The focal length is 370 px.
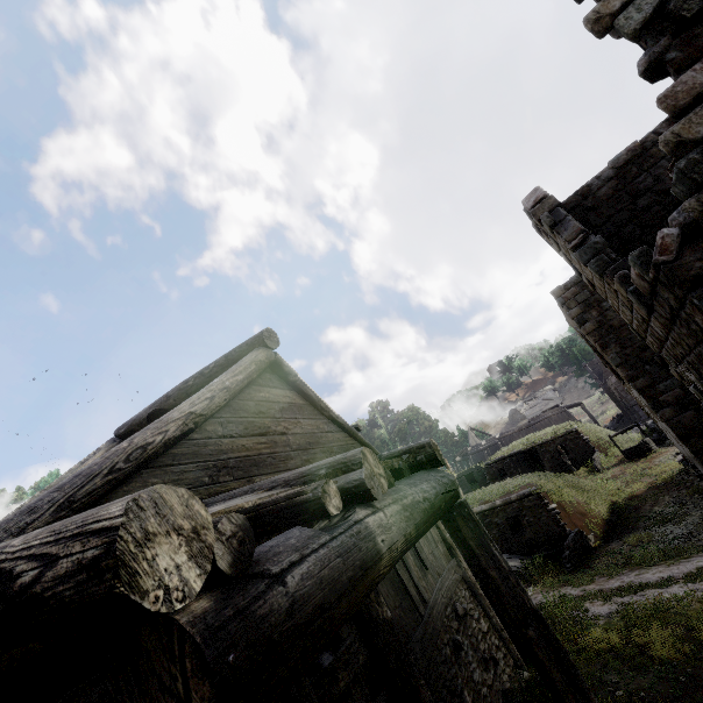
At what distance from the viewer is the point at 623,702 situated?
6.75 meters

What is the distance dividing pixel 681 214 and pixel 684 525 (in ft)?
54.9

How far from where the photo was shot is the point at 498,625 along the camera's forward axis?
8927 mm

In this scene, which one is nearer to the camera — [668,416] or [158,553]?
[158,553]

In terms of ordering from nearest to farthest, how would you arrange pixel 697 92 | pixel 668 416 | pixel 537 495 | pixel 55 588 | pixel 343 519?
pixel 55 588 → pixel 343 519 → pixel 697 92 → pixel 668 416 → pixel 537 495

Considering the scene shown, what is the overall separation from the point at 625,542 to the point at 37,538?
2008 cm

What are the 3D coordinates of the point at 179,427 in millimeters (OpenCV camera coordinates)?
(-2098, 922, 4591)

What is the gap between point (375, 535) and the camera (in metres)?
2.57

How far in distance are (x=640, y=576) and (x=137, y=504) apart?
15238 mm

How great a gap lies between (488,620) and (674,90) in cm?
1046

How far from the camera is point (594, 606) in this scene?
10576mm

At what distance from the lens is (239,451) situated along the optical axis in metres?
5.47

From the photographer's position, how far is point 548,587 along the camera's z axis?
43.9ft

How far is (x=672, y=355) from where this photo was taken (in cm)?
724

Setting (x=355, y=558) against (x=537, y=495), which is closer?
(x=355, y=558)

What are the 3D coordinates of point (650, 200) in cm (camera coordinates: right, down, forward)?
(714, -362, 877)

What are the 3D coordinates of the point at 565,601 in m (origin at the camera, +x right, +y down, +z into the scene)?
(6.69, 7.80, 11.70)

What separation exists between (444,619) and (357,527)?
21.2 ft

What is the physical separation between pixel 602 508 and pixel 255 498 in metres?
21.8

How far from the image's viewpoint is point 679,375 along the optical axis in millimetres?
7945

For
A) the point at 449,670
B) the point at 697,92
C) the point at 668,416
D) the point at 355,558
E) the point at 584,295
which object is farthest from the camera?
the point at 584,295

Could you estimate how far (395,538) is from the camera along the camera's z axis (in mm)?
2831

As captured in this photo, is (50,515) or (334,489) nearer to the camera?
(334,489)
